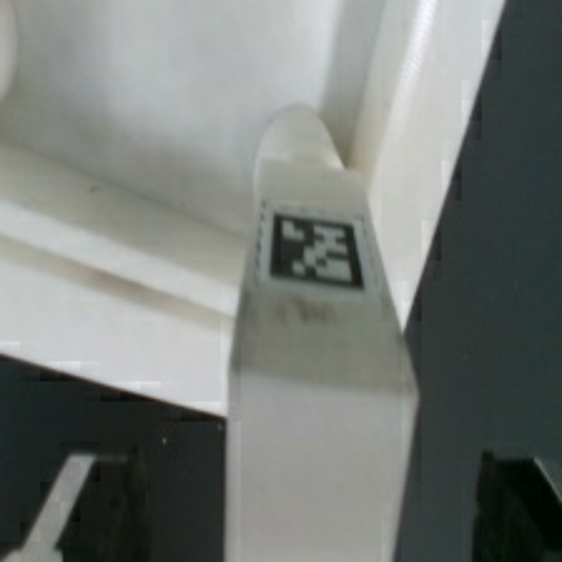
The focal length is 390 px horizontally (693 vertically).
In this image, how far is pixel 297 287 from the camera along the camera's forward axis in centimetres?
8.1

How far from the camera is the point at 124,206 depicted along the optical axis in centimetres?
14.4

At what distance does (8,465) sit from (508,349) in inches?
9.46

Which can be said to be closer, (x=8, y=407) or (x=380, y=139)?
(x=380, y=139)

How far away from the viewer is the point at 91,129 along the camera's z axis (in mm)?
142

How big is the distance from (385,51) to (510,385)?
135 millimetres

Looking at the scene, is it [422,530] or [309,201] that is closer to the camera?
[309,201]

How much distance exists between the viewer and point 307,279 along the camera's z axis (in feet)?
0.272

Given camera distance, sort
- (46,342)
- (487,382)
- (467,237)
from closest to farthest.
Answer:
(46,342) < (467,237) < (487,382)

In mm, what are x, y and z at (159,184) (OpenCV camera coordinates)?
(-48, -20, 151)

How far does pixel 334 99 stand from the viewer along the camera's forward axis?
0.151 metres

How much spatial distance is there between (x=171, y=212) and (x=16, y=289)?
52 mm

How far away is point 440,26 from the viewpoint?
4.82 inches

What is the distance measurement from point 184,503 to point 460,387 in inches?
5.67

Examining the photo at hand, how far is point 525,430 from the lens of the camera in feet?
0.726

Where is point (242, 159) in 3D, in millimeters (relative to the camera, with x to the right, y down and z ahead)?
(-17, -26, 153)

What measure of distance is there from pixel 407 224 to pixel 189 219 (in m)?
0.082

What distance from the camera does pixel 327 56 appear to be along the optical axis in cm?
14.6

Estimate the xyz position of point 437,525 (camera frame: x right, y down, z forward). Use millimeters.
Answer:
(88, 81, 230)

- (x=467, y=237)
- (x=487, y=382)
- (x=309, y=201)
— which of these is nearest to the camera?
(x=309, y=201)

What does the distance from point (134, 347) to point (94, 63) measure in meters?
0.056

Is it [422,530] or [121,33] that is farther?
[422,530]

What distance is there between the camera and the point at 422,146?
0.133 metres
